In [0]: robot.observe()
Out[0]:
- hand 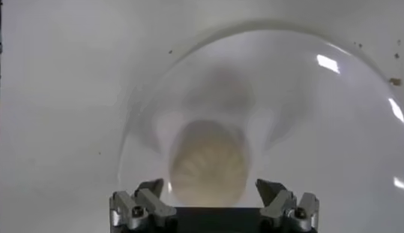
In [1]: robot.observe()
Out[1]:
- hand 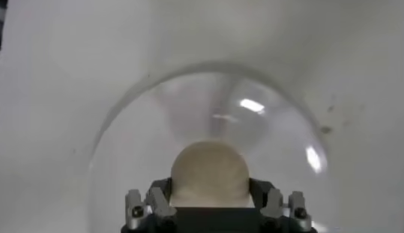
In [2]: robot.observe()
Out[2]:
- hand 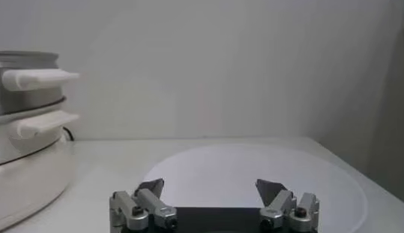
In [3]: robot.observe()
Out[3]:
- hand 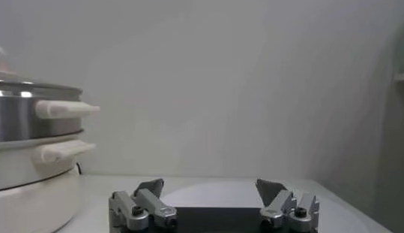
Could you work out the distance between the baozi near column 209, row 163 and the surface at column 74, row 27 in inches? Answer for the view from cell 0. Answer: Approximately 8.3 in.
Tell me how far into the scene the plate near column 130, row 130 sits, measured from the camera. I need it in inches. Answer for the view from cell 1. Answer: Approximately 12.5 in.
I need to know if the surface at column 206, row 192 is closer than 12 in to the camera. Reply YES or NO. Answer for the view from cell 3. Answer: NO.
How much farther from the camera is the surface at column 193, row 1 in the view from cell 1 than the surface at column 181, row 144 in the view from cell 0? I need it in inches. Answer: 3.0 in.
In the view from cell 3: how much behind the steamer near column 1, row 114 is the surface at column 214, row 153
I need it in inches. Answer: Approximately 15.4 in.
